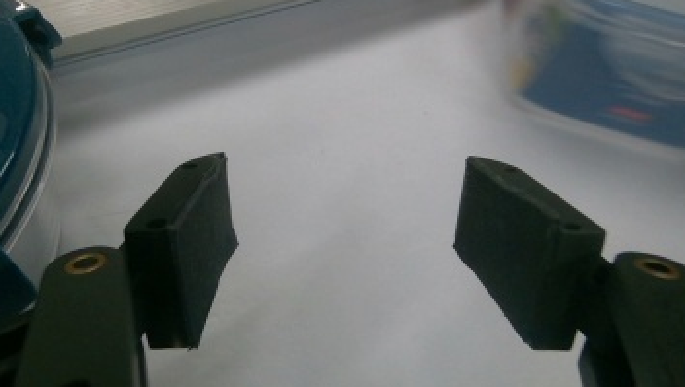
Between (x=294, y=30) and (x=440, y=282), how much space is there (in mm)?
160

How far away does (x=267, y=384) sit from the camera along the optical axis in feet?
0.426

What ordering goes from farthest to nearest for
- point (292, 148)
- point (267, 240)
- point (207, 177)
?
point (292, 148), point (267, 240), point (207, 177)

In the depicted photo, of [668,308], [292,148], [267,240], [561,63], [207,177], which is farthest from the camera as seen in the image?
[561,63]

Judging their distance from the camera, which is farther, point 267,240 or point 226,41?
point 226,41

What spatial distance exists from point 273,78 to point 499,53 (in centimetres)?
14.6

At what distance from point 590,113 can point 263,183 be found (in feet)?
0.600

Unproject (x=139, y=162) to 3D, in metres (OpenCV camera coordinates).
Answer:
(-0.083, -0.013, 0.167)

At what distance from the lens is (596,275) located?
80 millimetres

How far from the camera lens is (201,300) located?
8.4 centimetres

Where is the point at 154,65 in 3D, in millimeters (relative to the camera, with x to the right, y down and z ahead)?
(-91, -62, 200)

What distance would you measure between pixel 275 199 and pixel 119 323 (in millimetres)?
115

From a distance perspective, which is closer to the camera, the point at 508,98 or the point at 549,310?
the point at 549,310

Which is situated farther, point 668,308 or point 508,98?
point 508,98

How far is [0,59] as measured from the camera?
104 mm

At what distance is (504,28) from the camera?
287 mm

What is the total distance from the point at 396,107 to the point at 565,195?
0.091 m

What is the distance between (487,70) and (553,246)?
0.199m

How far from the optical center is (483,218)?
3.97 inches

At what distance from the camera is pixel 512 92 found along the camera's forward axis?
0.246m

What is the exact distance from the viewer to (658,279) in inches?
2.80

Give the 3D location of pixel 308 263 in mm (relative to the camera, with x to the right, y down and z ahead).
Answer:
(-13, 26, 157)

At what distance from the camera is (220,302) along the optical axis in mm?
142
